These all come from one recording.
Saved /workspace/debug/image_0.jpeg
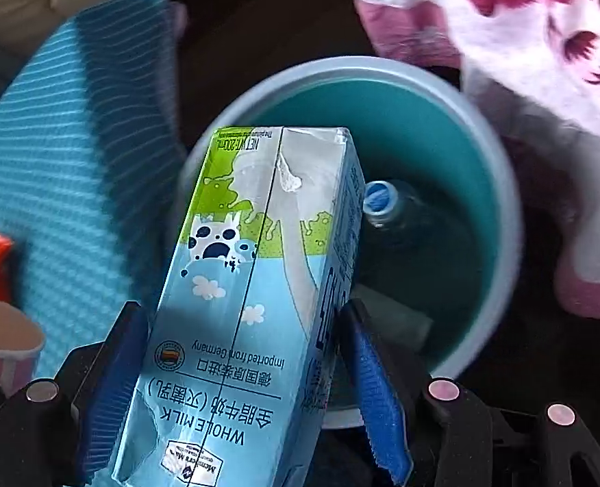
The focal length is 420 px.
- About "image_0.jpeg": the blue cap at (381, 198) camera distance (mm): 339
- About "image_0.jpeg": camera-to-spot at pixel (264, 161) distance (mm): 133
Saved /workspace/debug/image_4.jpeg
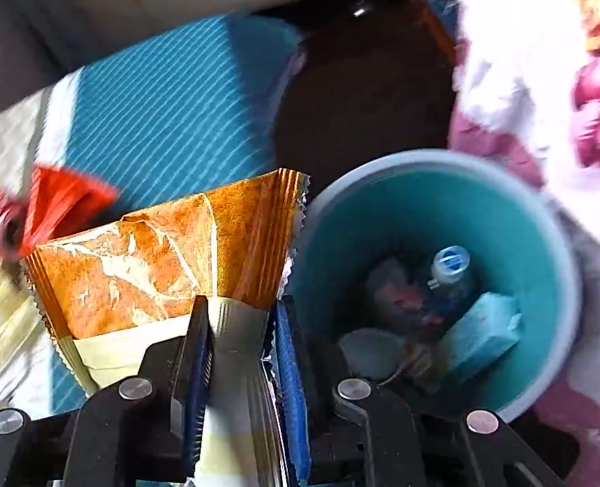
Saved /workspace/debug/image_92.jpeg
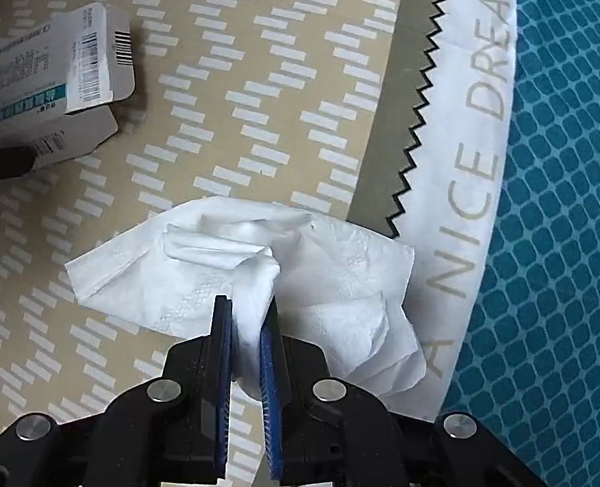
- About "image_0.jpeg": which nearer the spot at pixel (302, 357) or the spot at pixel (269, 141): spot at pixel (302, 357)
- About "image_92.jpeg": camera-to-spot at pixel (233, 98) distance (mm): 171
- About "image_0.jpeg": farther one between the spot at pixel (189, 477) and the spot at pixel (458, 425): spot at pixel (189, 477)
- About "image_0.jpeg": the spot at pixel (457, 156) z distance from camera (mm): 276
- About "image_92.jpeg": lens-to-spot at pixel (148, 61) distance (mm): 177
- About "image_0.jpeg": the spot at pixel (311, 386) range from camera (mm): 109
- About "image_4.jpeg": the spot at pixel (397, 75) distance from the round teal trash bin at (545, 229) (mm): 856
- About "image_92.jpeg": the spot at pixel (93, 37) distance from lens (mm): 150
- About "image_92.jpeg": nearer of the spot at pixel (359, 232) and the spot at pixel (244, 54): spot at pixel (359, 232)
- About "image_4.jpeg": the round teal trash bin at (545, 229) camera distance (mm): 300
